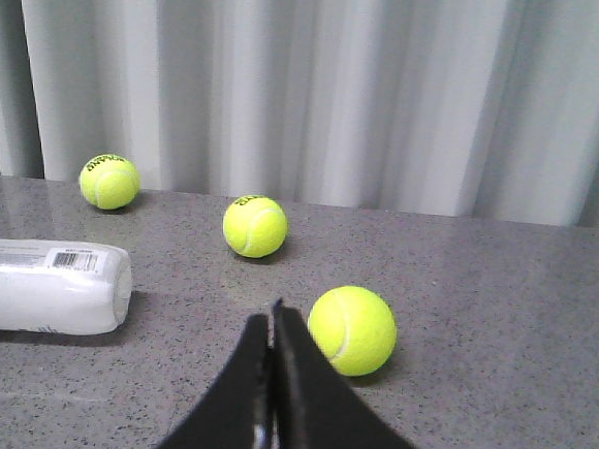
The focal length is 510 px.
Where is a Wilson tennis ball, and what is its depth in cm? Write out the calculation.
Pixel: (352, 325)
Edges: (328, 291), (381, 365)
Apparent span = sqrt((381 - 328)^2 + (365 - 291)^2) = 91 px
Physical span ≈ 6.6 cm
Distance = focal length * physical span / apparent span = 510 * 6.6 / 91 = 37.0 cm
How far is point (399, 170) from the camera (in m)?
0.70
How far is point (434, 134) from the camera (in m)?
0.66
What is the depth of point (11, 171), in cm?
70.6
